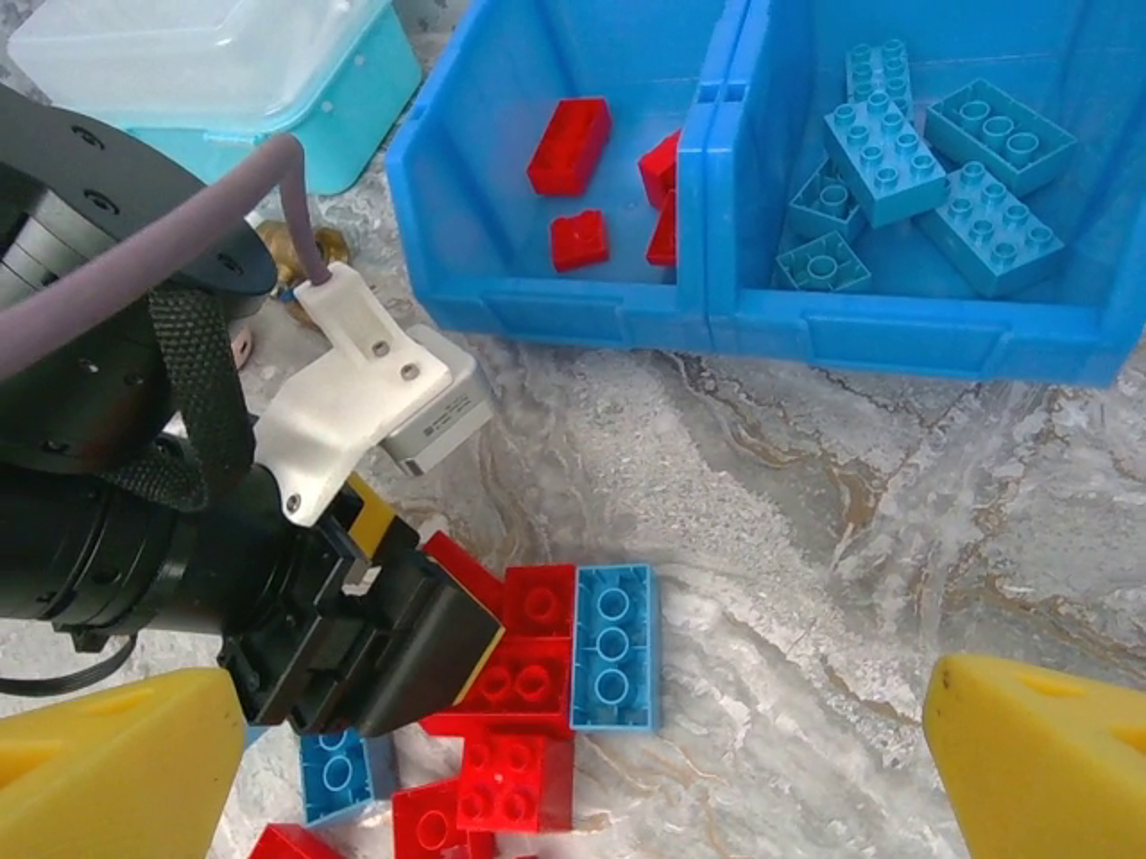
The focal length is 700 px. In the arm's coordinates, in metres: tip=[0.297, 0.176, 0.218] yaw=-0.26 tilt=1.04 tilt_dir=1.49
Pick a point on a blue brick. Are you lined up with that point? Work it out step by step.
Blue brick: at (615, 697)
Spot straight below the gripper: (745, 804)
Offset right in the picture ~ -0.042 m
Offset up in the picture ~ 0.037 m
Picture right, in the arm's axes = (cos(yaw), sin(yaw)) = (cos(-0.26), sin(-0.26)) = (0.966, -0.257)
Picture up, in the arm's axes = (-sin(yaw), cos(yaw)) = (0.257, 0.966)
Move = offset right * picture right + offset up * picture up = -0.042 * (0.966, -0.257) + 0.037 * (0.257, 0.966) = (-0.031, 0.047) m
Target = tip + move = (0.297, 0.176) + (-0.031, 0.047) = (0.266, 0.223) m
Length of the move = sqrt((-0.031)**2 + 0.047**2) = 0.056 m
Lined up (within 0.02 m)? 0.056 >= 0.02, so no
